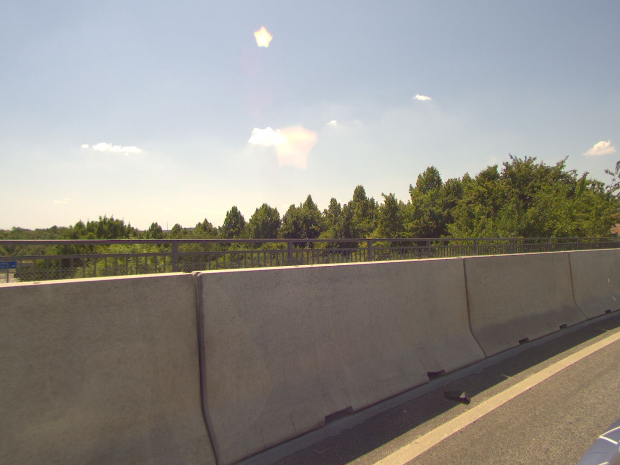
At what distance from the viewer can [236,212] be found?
257 feet

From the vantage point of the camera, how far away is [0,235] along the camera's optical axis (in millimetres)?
4181

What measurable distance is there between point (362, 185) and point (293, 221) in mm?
11035

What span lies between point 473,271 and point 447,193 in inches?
1443

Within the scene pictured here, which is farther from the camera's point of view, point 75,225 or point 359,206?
point 359,206

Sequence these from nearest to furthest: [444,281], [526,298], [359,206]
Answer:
1. [444,281]
2. [526,298]
3. [359,206]

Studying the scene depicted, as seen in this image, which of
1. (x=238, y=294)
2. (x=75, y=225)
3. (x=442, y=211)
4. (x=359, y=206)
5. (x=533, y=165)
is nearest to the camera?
(x=533, y=165)

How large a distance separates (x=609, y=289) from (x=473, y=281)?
493 cm

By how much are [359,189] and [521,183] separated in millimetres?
26119

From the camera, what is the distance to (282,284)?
42719 millimetres

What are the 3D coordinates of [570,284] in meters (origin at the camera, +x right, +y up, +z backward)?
(4.28, -0.83, -7.05)

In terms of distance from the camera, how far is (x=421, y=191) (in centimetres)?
4255

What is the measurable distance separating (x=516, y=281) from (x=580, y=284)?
2.44 metres

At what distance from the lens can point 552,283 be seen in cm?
651

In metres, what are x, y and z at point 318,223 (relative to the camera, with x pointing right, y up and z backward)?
(1.13, 1.26, -58.23)

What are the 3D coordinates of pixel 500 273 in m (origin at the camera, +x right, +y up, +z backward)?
(2.47, -0.51, -5.51)

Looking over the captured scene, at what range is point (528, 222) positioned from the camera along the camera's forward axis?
17346 millimetres

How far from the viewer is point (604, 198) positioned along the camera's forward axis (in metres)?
20.0

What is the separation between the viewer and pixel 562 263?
22.8 feet

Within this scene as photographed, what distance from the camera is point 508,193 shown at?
99.1ft

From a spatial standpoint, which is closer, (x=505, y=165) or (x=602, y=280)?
(x=602, y=280)

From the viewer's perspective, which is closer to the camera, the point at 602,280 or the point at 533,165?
the point at 602,280

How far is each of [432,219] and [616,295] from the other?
31.3 meters
